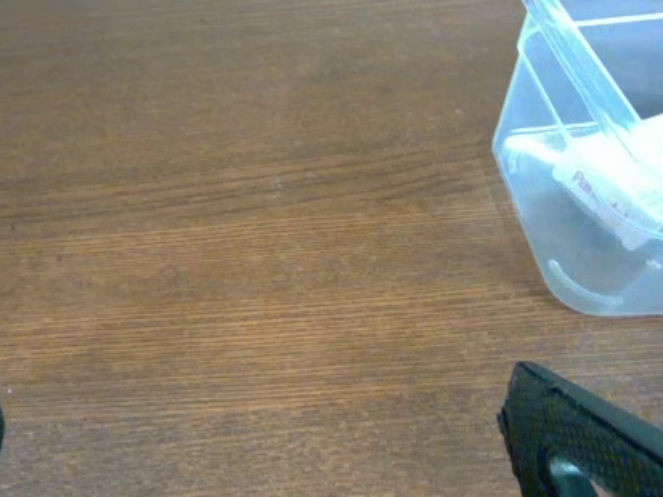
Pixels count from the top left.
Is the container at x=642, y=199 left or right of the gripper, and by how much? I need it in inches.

4.9 inches to the right

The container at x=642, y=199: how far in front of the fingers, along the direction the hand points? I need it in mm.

80 millimetres

